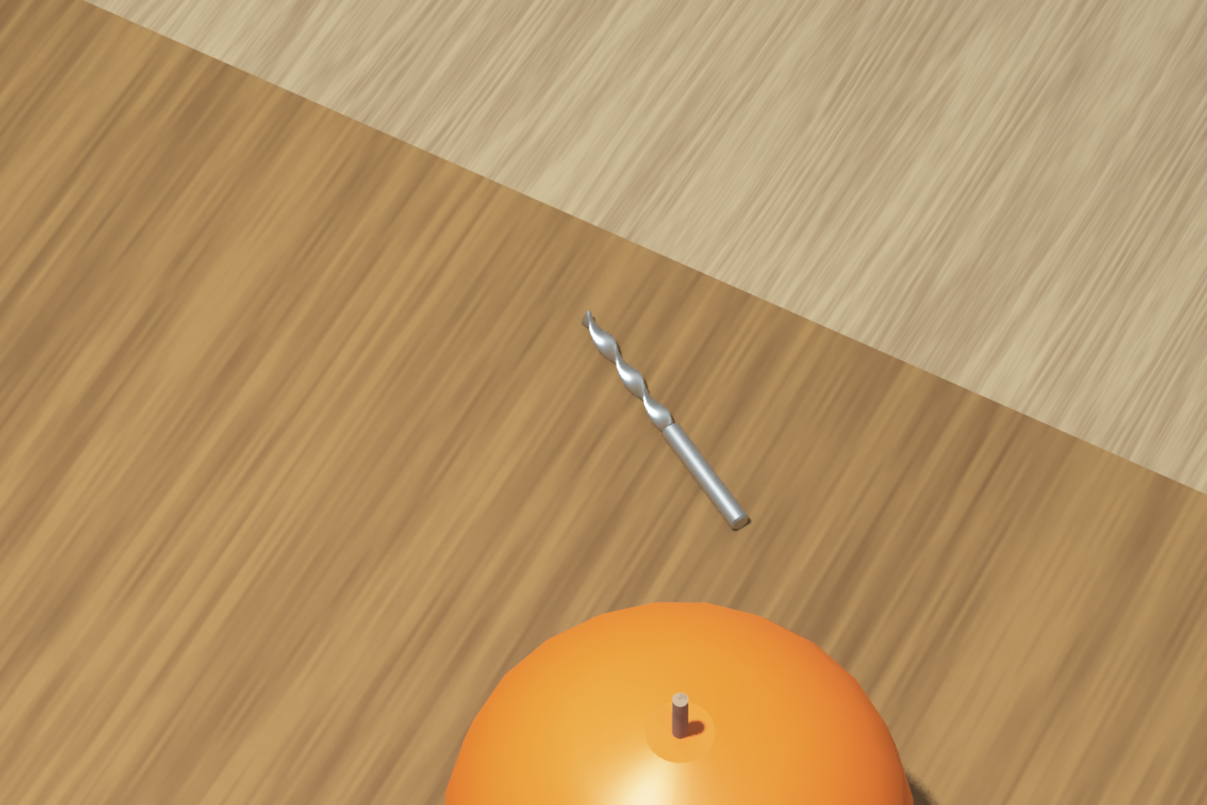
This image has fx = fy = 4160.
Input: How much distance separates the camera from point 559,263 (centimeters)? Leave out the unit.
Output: 78
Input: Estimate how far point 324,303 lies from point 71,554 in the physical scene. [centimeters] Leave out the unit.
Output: 7
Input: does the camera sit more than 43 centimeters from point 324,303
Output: Yes
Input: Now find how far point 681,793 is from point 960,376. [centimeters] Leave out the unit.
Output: 15
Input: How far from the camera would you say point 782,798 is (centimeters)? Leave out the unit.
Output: 64
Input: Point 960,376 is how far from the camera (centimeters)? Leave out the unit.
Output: 76
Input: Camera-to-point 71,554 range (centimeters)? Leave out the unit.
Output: 74
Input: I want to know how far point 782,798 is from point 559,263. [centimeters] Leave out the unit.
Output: 17
